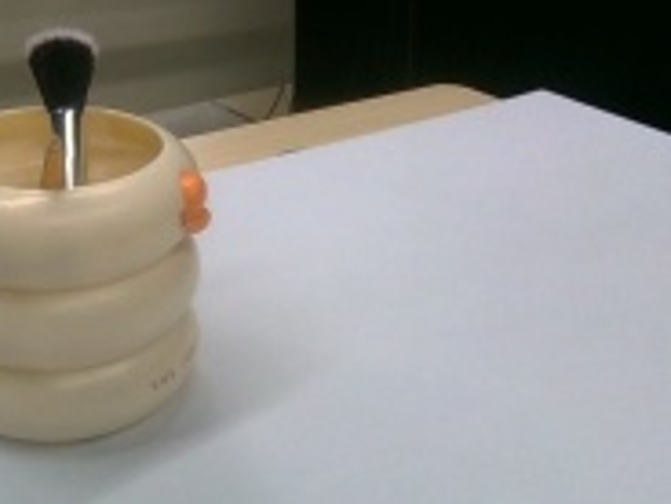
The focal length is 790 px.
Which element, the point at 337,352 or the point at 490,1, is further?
the point at 490,1

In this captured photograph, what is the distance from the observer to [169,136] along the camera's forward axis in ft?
0.934

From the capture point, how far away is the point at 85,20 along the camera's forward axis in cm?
158.0

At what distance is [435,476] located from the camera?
0.947 ft

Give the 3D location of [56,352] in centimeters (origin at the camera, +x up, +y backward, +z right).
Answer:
(-3.3, -25.5, -9.3)

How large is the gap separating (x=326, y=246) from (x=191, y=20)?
58.51 inches

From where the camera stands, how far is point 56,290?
248mm

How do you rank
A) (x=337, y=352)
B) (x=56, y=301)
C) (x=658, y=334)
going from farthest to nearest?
(x=658, y=334), (x=337, y=352), (x=56, y=301)

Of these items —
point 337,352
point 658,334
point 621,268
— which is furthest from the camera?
point 621,268

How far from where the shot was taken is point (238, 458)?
28.5 cm

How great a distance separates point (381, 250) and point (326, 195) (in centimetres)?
6.9

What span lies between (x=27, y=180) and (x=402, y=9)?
4.468 ft

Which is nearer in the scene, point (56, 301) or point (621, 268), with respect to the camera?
point (56, 301)

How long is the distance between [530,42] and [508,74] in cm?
7.9

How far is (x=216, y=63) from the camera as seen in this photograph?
1.886 metres

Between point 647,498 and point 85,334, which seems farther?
point 647,498

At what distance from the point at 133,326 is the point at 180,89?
1648mm

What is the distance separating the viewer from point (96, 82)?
166.4cm

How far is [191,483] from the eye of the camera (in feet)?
0.889

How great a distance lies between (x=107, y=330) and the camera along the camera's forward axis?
26.1 cm

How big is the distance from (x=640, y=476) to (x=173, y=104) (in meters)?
1.674

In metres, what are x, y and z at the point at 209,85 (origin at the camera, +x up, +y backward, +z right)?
(0.403, -1.895, -0.309)

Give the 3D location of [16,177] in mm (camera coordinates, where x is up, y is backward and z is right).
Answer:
(30, -304, -127)
